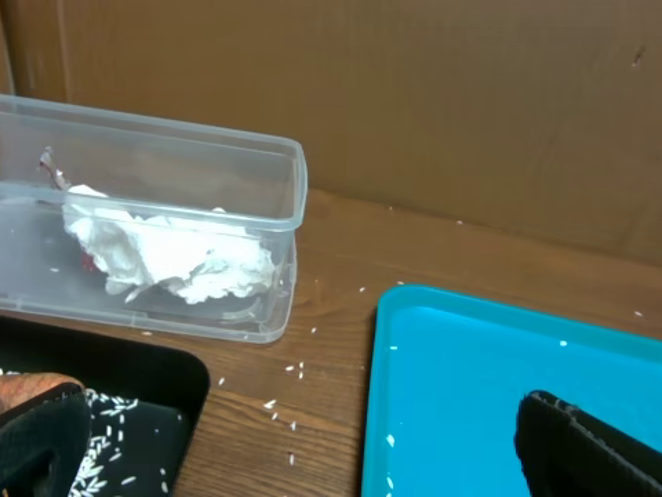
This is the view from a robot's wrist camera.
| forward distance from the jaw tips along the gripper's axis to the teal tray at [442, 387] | 7 in |
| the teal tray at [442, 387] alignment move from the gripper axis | 4 in right / 7 in down |
